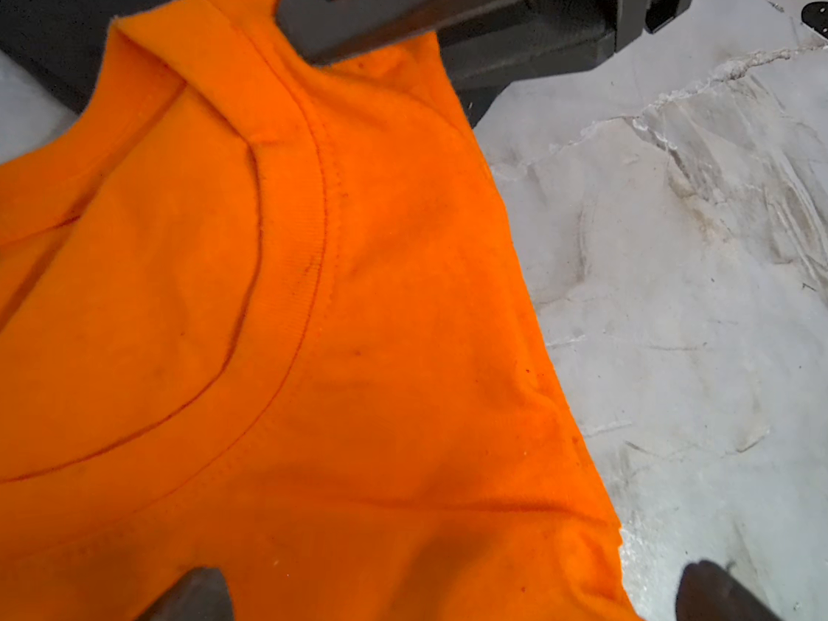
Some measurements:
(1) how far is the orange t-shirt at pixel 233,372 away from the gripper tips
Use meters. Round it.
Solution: 0.07 m
